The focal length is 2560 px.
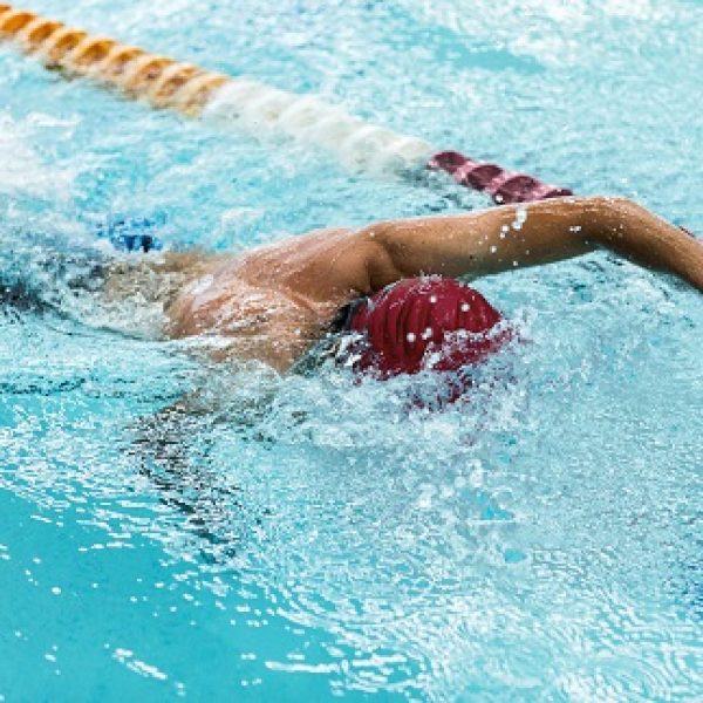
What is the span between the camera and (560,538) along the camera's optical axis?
16.1ft

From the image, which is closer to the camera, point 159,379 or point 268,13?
point 159,379

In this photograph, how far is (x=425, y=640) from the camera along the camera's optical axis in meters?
4.53

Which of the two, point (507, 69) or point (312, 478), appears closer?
point (312, 478)

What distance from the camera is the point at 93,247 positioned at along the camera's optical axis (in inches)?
274

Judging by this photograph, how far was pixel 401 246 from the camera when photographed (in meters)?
5.11

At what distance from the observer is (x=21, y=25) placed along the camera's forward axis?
405 inches

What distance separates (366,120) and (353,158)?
2.19 ft

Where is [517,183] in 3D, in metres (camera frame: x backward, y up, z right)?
(-7.52, 0.49, 0.49)

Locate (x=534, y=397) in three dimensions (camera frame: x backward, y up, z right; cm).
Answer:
(-553, -10, 40)

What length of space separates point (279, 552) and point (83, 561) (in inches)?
15.5

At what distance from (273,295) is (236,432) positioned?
300 mm

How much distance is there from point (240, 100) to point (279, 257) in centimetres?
361

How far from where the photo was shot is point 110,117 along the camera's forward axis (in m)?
9.03

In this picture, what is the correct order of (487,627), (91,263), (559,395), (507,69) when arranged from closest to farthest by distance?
1. (487,627)
2. (559,395)
3. (91,263)
4. (507,69)

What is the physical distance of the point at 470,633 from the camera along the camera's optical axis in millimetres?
4539

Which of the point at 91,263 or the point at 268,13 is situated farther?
the point at 268,13

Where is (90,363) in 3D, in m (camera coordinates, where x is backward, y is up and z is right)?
(-5.89, -0.03, -0.60)

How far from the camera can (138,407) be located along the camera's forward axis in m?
5.65

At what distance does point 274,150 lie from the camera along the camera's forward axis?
27.8 feet

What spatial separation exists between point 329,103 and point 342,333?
415 centimetres

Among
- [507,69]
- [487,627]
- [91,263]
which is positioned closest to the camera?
[487,627]

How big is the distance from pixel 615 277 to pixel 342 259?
4.97 ft
